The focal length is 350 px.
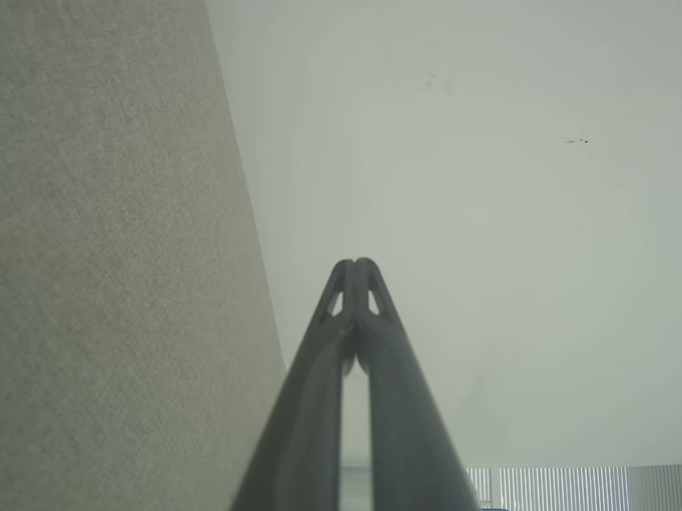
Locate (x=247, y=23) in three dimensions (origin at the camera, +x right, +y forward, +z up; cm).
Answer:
(-13.1, 48.0, 32.4)

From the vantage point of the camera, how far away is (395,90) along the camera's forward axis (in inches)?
20.40

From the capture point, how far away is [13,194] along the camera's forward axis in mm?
142

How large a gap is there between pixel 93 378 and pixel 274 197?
48.6 centimetres

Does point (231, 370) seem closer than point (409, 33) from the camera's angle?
Yes

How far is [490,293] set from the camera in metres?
0.683

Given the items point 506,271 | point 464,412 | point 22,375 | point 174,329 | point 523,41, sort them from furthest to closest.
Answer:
1. point 464,412
2. point 506,271
3. point 523,41
4. point 174,329
5. point 22,375

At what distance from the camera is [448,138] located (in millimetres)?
553

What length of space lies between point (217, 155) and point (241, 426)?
270 mm

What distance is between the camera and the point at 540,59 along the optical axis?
47.5 cm

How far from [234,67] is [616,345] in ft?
3.048

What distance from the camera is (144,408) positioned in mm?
221

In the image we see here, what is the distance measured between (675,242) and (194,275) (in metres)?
0.795

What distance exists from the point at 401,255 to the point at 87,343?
0.568m

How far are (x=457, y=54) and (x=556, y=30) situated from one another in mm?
140

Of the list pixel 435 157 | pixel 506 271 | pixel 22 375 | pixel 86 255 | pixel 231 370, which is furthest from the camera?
pixel 506 271

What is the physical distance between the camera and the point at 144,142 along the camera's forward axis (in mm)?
220

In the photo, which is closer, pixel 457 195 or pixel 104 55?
pixel 104 55

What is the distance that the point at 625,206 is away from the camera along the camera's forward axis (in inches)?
22.08

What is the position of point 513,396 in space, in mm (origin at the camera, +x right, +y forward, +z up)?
(417, 828, -343)

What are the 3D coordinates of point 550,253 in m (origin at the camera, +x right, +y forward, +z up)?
(0.387, 0.620, 0.005)

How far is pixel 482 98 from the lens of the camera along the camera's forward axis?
0.515 metres

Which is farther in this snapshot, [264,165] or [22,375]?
[264,165]
